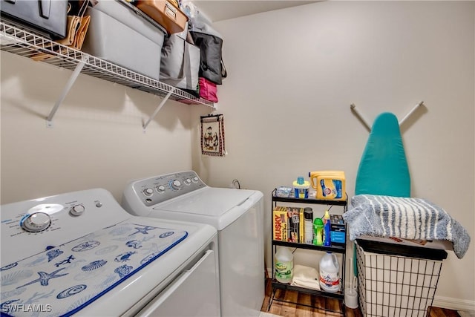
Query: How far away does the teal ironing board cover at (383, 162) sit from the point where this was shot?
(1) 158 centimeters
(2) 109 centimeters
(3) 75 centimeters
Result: 1
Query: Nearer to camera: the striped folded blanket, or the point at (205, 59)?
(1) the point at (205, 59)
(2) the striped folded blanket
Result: 2
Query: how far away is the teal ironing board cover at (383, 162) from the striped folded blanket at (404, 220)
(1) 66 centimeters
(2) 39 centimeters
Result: 2
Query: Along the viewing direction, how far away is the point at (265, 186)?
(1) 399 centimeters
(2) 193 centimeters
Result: 2
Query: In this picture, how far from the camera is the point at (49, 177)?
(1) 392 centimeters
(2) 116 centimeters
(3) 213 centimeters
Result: 2
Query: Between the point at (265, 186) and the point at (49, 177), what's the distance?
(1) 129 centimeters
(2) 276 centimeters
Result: 1
